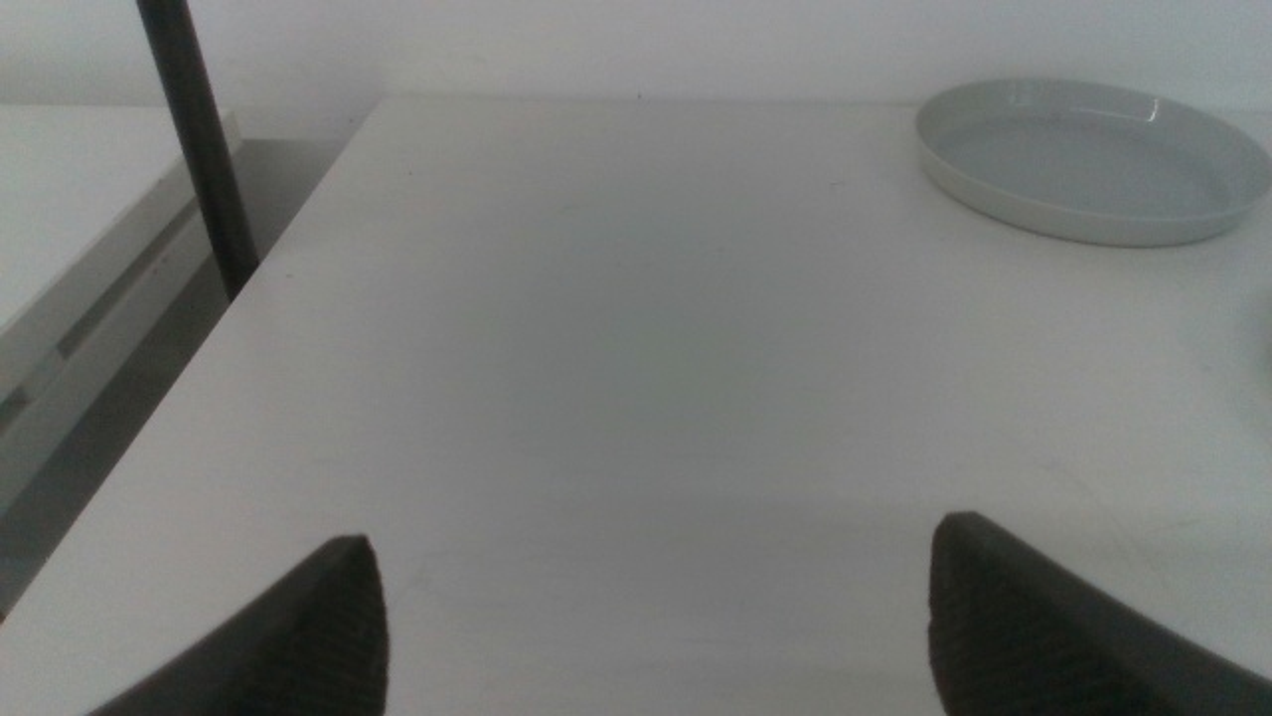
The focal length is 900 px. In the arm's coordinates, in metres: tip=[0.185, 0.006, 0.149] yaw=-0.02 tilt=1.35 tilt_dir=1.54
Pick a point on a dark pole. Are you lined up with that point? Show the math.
Dark pole: pixel (195, 138)
Going straight down, the gripper lands: below the image
Error right in the image: about -0.191 m
Error up in the image: about 0.298 m
Image right, in the arm's axes = (cos(yaw), sin(yaw)) = (cos(-0.02), sin(-0.02)) = (1.000, -0.020)
Image up, in the arm's axes = (-sin(yaw), cos(yaw)) = (0.020, 1.000)
Move = error right * image right + error up * image up = -0.191 * (1.000, -0.020) + 0.298 * (0.020, 1.000) = (-0.185, 0.302) m
Target = tip + move = (0.185, 0.006) + (-0.185, 0.302) = (0.000, 0.308) m
Distance to move = sqrt((-0.185)^2 + 0.302^2) = 0.354 m
Lined up (within 0.02 m)? 0.354 >= 0.02, so no
